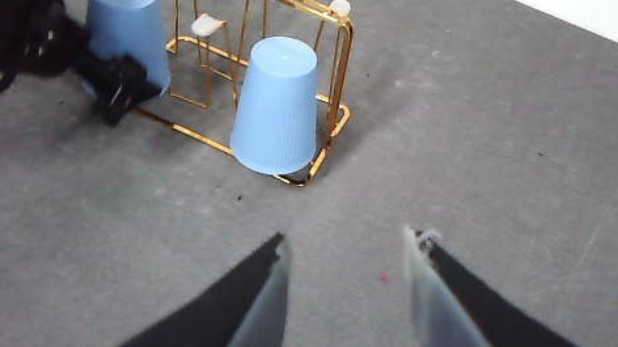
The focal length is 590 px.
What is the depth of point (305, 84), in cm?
49.5
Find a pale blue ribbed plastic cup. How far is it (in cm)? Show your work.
Location: (274, 134)
Opposite edges: (271, 173), (277, 37)
Apparent size = sqrt((277 - 271)^2 + (173 - 37)^2) = 136 px
Actual size: about 12.6 cm
Distance from the camera = focal length * actual size / apparent size = 590 * 12.6 / 136 = 54.7 cm
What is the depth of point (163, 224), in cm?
53.3
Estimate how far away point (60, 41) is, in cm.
46.3
